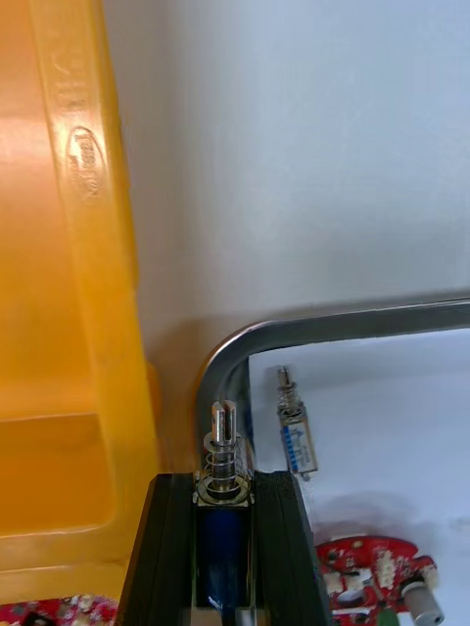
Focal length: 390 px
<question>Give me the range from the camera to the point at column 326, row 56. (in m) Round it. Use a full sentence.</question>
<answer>Looking through the camera, the point at column 326, row 56 is about 0.16 metres away.</answer>
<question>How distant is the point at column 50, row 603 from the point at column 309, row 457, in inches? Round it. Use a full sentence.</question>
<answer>The vector from the point at column 309, row 457 to the point at column 50, row 603 has a length of 6 inches.</answer>
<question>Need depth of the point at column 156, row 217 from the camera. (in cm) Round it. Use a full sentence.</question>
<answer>The z-distance from the camera to the point at column 156, row 217 is 17 centimetres.</answer>
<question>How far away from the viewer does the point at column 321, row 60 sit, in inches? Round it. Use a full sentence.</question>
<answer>The point at column 321, row 60 has a depth from the camera of 6 inches.</answer>
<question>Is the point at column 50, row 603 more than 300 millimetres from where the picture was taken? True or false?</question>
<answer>False.</answer>
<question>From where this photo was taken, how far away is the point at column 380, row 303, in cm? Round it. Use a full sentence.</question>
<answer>Along the camera's viewing axis, the point at column 380, row 303 is 18 centimetres out.</answer>
